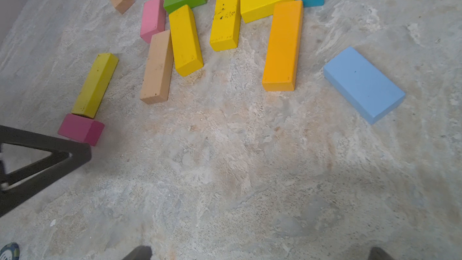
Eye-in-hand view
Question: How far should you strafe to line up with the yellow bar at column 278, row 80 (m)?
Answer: For the yellow bar at column 278, row 80: 0.018 metres to the right.

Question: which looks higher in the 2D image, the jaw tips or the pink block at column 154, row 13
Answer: The pink block at column 154, row 13 is higher in the 2D image.

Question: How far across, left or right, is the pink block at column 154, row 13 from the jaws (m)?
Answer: About 0.148 metres to the left, I think.

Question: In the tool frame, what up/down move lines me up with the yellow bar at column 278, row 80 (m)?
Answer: The gripper's vertical error to the yellow bar at column 278, row 80, expressed in its own frame, is 0.035 metres up.

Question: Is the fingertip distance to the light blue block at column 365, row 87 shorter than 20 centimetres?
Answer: yes

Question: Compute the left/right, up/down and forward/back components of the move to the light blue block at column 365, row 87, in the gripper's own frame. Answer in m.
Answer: The fingertips will meet the light blue block at column 365, row 87 after a gripper-frame move of 0.085 metres to the right, 0.038 metres up and 0.109 metres forward.

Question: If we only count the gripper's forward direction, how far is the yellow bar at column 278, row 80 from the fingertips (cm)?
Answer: 14.1 centimetres along the approach axis.

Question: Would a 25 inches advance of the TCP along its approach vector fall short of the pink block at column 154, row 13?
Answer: no

